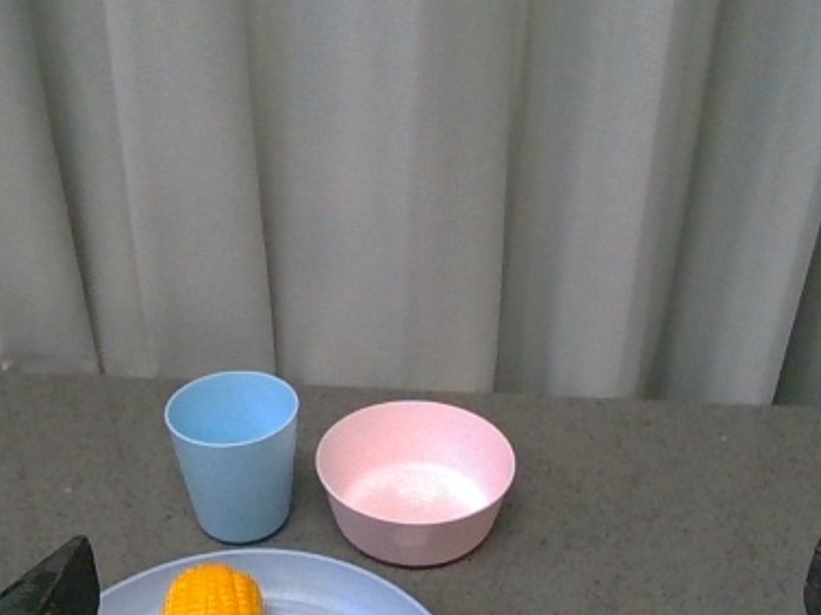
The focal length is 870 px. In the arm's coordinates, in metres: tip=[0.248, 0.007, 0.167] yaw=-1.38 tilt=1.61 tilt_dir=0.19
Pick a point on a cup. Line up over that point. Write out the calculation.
Cup: pixel (231, 453)
Spot straight below the gripper: below the picture
Error right in the picture ~ -0.088 m
Error up in the picture ~ 0.321 m
Picture right, in the arm's axes = (cos(yaw), sin(yaw)) = (cos(-1.38), sin(-1.38)) = (0.190, -0.982)
Picture up, in the arm's axes = (-sin(yaw), cos(yaw)) = (0.982, 0.190)
Move = error right * picture right + error up * picture up = -0.088 * (0.190, -0.982) + 0.321 * (0.982, 0.190) = (0.299, 0.147) m
Goal = tip + move = (0.248, 0.007) + (0.299, 0.147) = (0.547, 0.154) m
Distance to move = sqrt(0.299**2 + 0.147**2) = 0.333 m
Lined up to begin with (within 0.02 m)? 0.333 >= 0.02, so no
